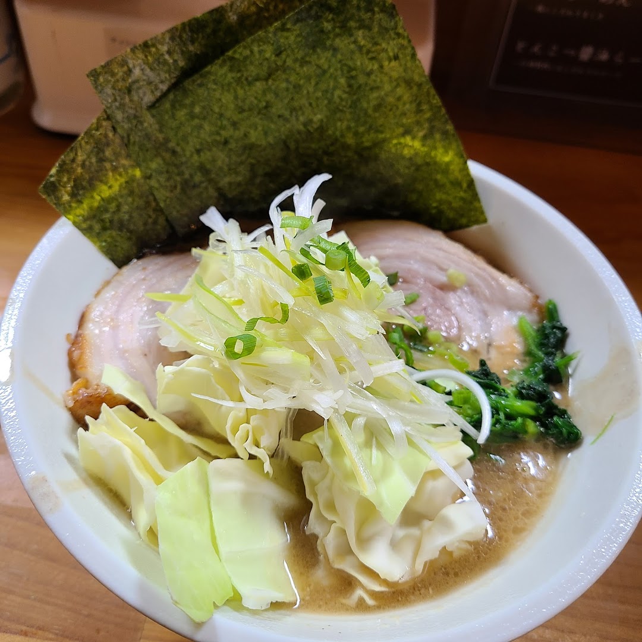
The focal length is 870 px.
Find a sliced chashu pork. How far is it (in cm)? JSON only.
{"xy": [443, 299], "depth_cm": 31.2}
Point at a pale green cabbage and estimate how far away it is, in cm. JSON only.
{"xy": [254, 528], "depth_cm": 23.8}
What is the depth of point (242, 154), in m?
0.30
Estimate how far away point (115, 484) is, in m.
0.25
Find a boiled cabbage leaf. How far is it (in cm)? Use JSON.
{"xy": [385, 464], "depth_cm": 24.0}
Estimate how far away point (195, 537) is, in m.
0.23
